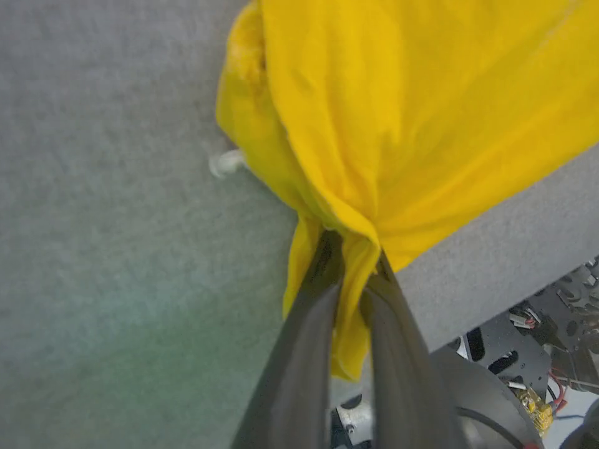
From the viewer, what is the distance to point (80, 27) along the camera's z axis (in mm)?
62

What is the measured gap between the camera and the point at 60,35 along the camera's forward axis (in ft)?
0.204

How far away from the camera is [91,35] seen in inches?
2.50

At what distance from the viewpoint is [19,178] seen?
6.9cm

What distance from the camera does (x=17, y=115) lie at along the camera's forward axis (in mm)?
65

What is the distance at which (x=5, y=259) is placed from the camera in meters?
0.074

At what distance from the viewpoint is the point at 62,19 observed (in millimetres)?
61

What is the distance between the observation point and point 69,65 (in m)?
0.065
